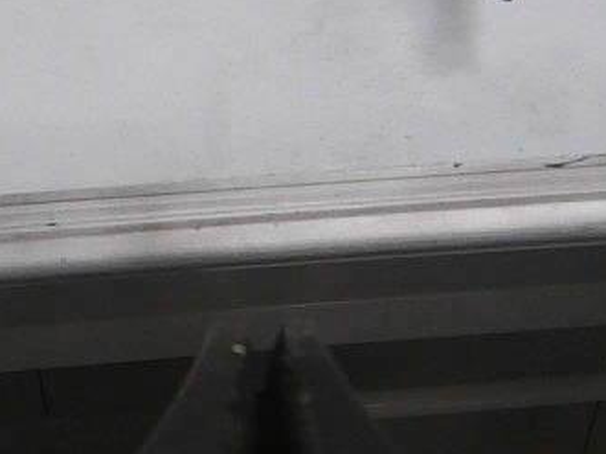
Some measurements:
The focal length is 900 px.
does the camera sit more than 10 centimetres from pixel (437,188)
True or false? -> true
